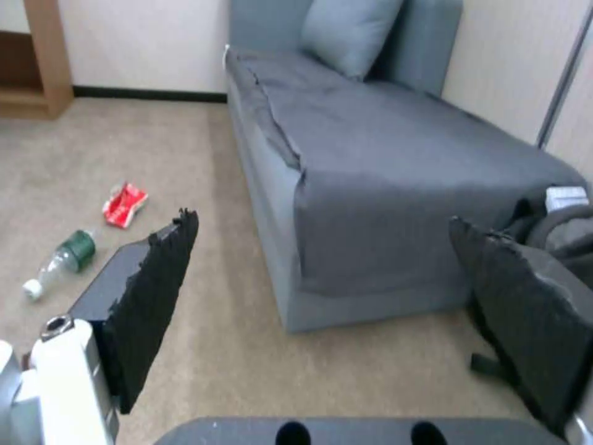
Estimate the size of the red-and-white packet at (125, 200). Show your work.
True size ≈ 14.4 cm
Opposite edges: (112, 224), (134, 186)
Size in pixels = √((134 - 112)² + (224 - 186)²) = 44 px
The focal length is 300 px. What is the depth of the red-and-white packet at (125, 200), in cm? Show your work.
Distance from the camera = focal length · true size / size in pixels = 300 · 14.4 / 44 = 98.2 cm
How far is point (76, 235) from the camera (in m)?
0.732
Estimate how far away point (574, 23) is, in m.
0.795
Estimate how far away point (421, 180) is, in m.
0.576
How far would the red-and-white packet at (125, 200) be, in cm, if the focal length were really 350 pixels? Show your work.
Distance from the camera = focal length · true size / size in pixels = 350 · 14.4 / 44 = 114.5 cm
